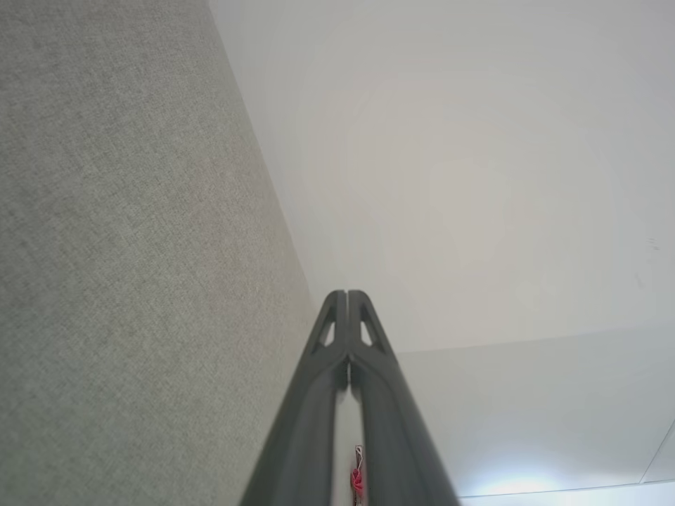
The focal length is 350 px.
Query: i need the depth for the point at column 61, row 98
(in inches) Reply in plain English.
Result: In this image, the depth of the point at column 61, row 98 is roughly 6.3 inches.
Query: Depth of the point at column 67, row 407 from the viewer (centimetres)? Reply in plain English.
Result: Looking through the camera, the point at column 67, row 407 is about 14.5 centimetres away.
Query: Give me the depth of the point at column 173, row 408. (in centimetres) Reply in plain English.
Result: The range from the camera to the point at column 173, row 408 is 19.7 centimetres.
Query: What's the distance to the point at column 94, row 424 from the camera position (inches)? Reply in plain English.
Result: Looking through the camera, the point at column 94, row 424 is about 6.1 inches away.
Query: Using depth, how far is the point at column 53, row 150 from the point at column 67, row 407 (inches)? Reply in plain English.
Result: The vector from the point at column 53, row 150 to the point at column 67, row 407 has a length of 4.4 inches.
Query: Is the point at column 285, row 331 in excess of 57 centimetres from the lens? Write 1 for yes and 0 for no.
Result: 0
